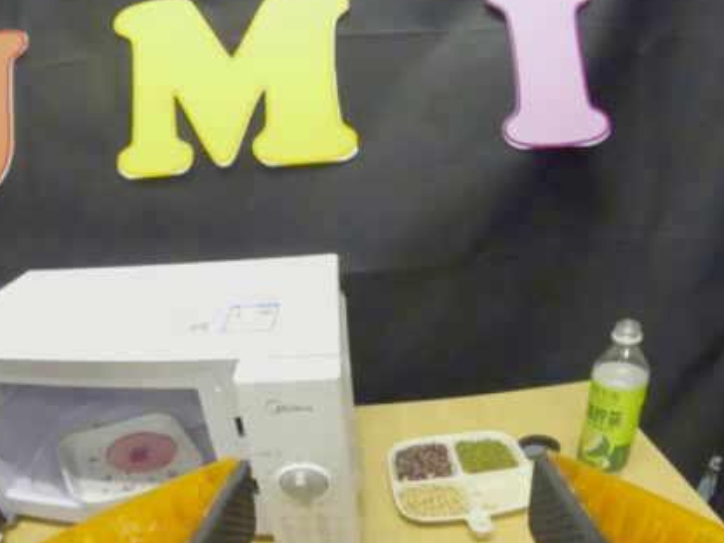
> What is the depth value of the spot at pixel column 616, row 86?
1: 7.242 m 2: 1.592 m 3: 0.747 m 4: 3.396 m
3
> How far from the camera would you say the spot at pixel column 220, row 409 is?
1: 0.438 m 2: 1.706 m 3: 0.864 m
1
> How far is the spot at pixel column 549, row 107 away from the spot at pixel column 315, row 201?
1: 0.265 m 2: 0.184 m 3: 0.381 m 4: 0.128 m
3
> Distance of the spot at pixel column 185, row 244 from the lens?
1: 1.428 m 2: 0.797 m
2
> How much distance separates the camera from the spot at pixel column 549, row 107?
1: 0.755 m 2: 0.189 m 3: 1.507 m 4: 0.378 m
1
